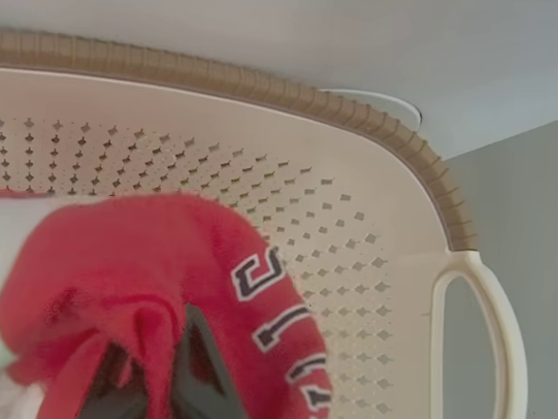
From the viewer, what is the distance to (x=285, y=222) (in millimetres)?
270

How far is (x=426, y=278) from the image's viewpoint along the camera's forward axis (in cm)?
23.1

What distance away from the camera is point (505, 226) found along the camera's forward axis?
0.488 meters

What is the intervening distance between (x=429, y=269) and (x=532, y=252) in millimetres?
313

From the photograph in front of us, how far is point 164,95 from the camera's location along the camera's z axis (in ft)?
0.662

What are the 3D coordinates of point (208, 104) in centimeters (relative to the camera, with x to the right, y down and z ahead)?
(-2.8, -4.3, 21.0)

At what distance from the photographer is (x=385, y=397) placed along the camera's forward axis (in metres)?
0.239

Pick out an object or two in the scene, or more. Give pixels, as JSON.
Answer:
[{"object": "jersey", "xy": [120, 269]}]

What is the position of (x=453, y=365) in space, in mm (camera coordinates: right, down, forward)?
(137, 126, 434)

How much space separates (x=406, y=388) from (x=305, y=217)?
0.090 meters

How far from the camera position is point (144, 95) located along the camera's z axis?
200mm

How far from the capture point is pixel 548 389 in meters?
0.490

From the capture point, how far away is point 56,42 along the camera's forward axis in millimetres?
174
